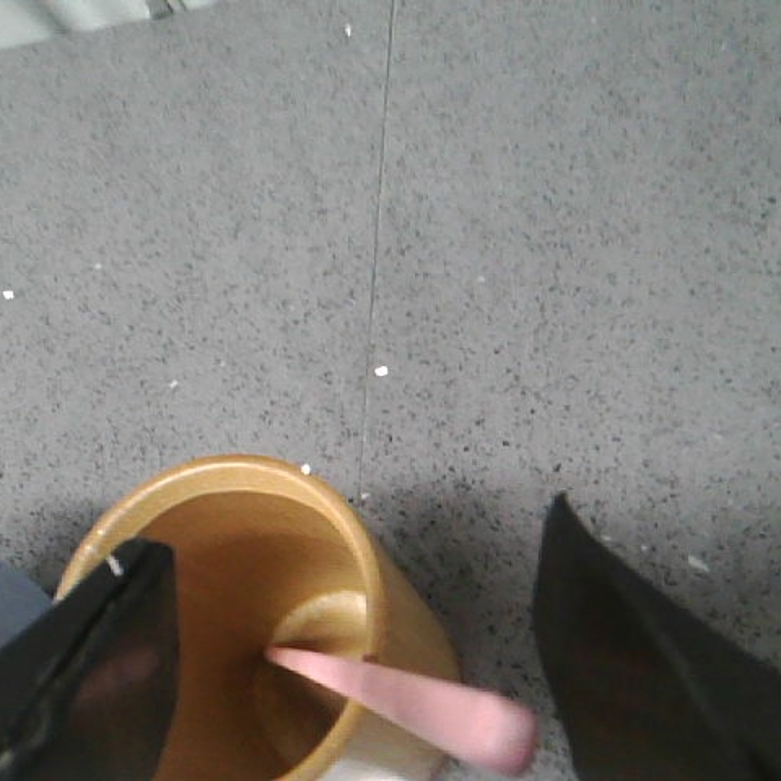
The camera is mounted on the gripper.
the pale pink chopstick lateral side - Right
